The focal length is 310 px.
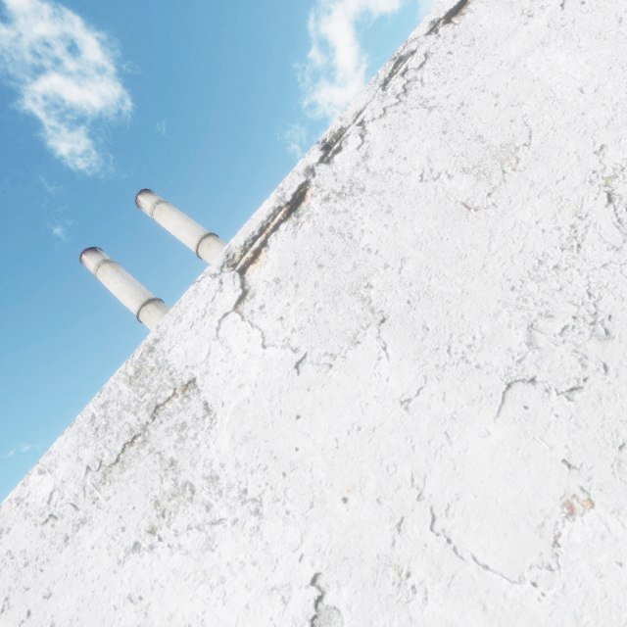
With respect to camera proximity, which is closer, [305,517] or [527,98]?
[305,517]

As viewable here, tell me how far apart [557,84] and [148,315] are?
86.6 feet

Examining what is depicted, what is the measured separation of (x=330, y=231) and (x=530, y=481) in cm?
169

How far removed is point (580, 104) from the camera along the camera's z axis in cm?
198

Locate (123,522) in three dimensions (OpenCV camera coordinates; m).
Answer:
(-1.04, 1.15, 1.72)

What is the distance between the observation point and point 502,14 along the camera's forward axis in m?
2.29

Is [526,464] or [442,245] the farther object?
[442,245]

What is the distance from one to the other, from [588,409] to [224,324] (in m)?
1.97

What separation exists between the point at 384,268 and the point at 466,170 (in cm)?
84

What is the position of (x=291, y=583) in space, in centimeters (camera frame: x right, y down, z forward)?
(-11, 130, 151)

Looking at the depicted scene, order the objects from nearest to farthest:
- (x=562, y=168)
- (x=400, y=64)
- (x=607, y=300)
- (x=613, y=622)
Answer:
(x=613, y=622)
(x=607, y=300)
(x=562, y=168)
(x=400, y=64)

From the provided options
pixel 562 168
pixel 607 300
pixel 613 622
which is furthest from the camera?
pixel 562 168

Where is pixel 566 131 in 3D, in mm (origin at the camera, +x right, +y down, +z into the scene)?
(1573, -1129, 1947)

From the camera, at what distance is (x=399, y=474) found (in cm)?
157

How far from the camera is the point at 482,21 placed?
7.55 feet

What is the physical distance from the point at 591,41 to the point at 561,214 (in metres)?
1.35

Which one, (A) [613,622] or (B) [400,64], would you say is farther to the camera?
(B) [400,64]

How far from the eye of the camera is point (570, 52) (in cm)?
211

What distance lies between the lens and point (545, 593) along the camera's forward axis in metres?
1.35

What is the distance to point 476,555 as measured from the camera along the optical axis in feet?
4.69

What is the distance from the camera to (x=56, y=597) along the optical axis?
1666mm

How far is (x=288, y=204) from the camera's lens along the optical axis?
213cm

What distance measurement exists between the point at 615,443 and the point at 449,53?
104 inches
